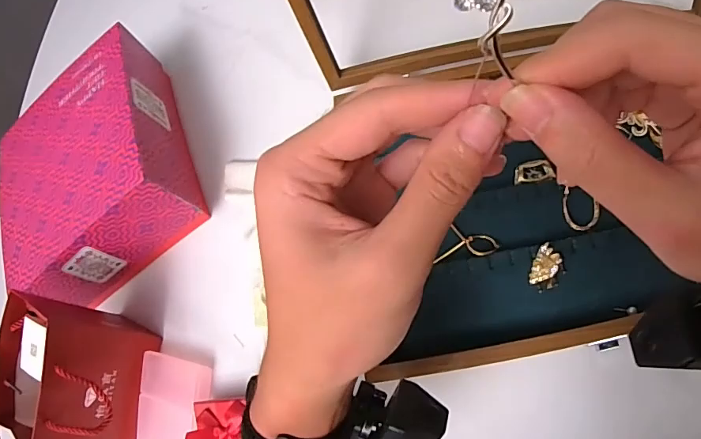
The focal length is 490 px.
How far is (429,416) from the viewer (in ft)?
0.728

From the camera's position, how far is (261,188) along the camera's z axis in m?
0.168

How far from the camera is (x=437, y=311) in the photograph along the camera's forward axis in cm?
35.3

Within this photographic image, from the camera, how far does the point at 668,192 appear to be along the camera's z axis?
11.5cm

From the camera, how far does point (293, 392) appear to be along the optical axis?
18.2 centimetres

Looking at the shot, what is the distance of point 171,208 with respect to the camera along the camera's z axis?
419 millimetres

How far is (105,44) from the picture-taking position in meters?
0.455

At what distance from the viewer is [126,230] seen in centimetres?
41.2
